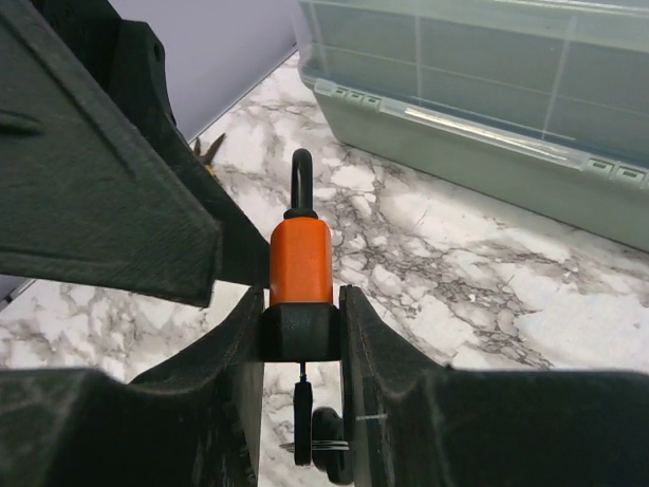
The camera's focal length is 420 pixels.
Relative to the camera, the key at (302,408) sits at a depth of 119 mm.
In this image, the depth of the orange padlock at (300,264) is roughly 117 mm.
A straight line from pixel (613,247) to the orange padlock at (300,264) would be 376 mm long.
Measured point to point, the key at (302,408) and pixel (200,31) are 638 mm apart.
From where the picture was taken, pixel (154,137) is about 163 mm away.
The distance from the camera to pixel (328,320) comes out to 113 mm.
